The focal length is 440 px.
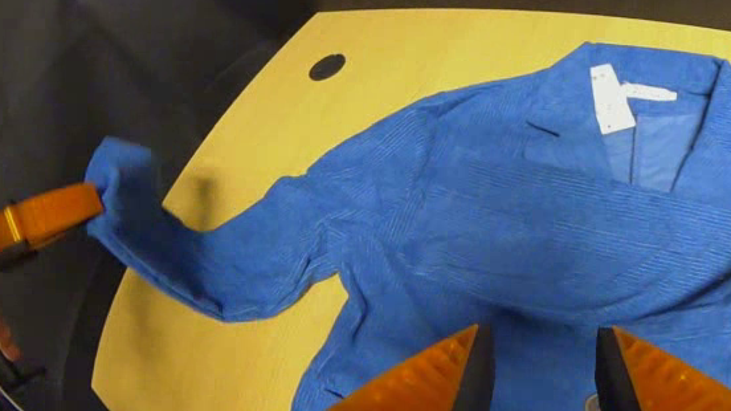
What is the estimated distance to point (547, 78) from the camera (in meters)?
0.387

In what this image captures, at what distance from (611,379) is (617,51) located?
0.409 metres

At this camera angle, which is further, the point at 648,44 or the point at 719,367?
the point at 648,44

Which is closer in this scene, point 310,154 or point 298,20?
point 310,154

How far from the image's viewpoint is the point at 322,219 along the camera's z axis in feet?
1.366

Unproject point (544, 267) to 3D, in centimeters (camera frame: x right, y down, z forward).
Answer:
(13.3, 5.5, 30.0)

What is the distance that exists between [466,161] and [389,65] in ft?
0.708

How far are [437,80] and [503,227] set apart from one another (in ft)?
0.751

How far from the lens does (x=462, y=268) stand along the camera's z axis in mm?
327

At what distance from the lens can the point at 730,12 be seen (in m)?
0.291

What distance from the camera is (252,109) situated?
59.5cm

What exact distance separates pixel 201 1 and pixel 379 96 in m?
0.484

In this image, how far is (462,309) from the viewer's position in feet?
1.008

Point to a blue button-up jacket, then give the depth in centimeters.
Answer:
(585, 223), 29.7 centimeters

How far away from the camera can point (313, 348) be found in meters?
0.360

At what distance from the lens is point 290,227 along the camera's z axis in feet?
1.423

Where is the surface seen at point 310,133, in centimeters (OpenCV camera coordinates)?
(-6.9, -9.4, 50.8)

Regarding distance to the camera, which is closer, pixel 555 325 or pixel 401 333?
pixel 555 325
